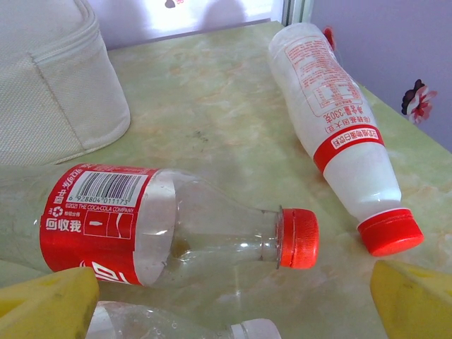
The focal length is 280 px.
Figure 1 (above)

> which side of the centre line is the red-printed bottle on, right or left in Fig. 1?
left
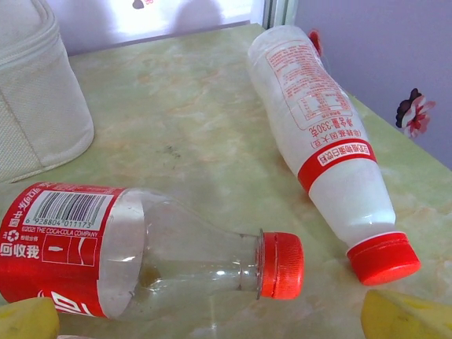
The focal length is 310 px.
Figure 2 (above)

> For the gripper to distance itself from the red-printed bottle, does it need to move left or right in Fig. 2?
right
